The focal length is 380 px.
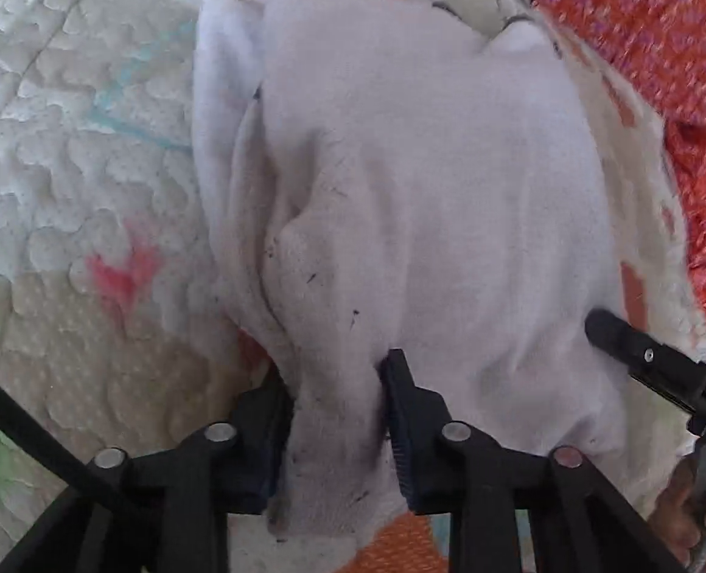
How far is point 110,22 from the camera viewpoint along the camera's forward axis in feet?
0.41

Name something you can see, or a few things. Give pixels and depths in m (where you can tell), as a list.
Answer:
- orange patterned cushion (661, 7)
- quilted bedspread (41, 111): 0.105 m
- pale pink folded cloth (417, 172): 0.131 m

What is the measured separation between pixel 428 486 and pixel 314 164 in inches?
3.94

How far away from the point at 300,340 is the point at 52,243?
0.320 feet

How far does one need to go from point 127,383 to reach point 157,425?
0.02 meters

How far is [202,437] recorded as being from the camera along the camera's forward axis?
7.6cm

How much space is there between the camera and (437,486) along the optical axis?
70 millimetres

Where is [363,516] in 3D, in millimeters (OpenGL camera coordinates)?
(4, -82, -116)

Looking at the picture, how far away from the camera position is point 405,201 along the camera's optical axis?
0.412ft

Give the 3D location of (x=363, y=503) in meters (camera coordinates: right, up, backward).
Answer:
(0.004, -0.075, -0.113)

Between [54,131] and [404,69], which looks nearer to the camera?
[54,131]

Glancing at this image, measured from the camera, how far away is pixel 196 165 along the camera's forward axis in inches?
5.11

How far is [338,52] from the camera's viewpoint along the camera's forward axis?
0.448 ft

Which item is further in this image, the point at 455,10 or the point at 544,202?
the point at 455,10

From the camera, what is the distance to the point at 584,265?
0.16 meters

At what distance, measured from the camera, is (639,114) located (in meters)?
0.42

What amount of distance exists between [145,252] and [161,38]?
0.378ft

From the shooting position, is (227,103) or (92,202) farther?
(227,103)
